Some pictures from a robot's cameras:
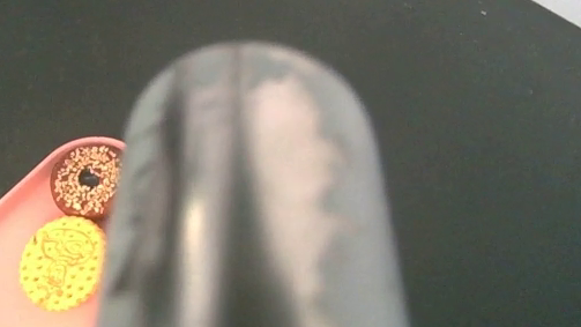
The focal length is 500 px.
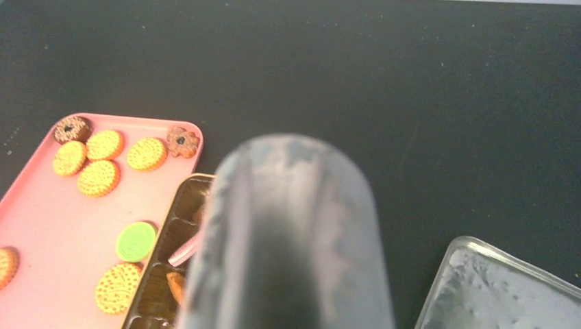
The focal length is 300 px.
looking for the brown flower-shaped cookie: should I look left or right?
left
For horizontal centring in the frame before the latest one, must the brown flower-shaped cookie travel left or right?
right
